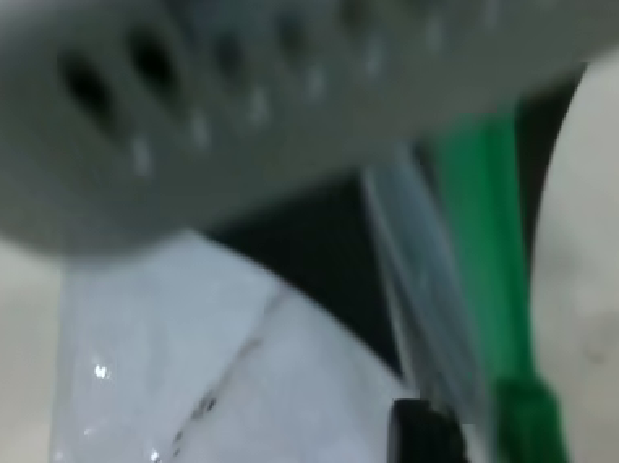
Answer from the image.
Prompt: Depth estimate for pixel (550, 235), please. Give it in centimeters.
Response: 33.3 cm

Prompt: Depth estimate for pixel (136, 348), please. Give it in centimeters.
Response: 35.8 cm

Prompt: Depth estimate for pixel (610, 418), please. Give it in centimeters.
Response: 29.9 cm

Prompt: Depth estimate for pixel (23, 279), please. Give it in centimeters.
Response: 38.4 cm

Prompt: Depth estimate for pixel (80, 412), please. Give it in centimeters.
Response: 35.1 cm

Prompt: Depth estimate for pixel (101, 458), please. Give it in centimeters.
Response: 34.1 cm

